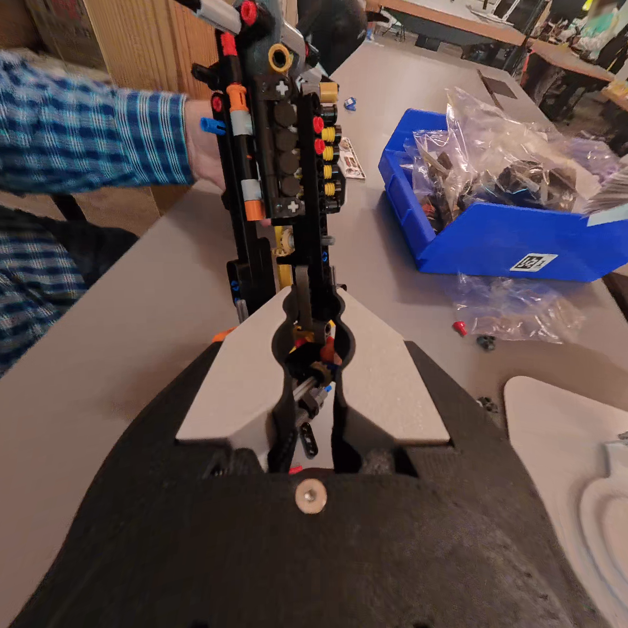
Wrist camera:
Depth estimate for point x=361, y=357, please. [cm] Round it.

9 centimeters

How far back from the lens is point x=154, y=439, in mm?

63 millimeters

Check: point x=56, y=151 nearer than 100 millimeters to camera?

no

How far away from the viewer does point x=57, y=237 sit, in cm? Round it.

32 centimeters

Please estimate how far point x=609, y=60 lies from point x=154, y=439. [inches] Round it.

234 inches

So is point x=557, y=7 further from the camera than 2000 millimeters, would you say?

yes

